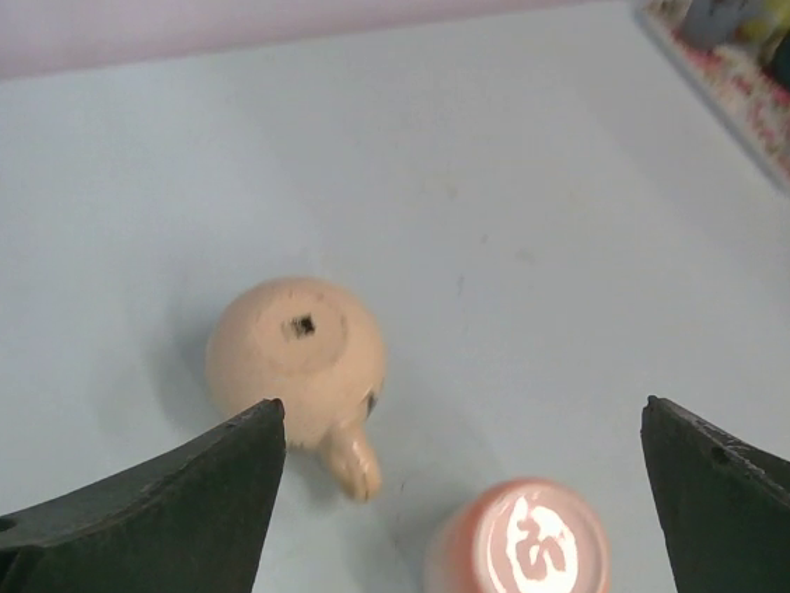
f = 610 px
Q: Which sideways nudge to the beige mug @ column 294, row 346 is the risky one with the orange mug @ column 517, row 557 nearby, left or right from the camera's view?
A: Right
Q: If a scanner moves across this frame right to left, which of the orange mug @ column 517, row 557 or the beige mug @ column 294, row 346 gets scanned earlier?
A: The orange mug
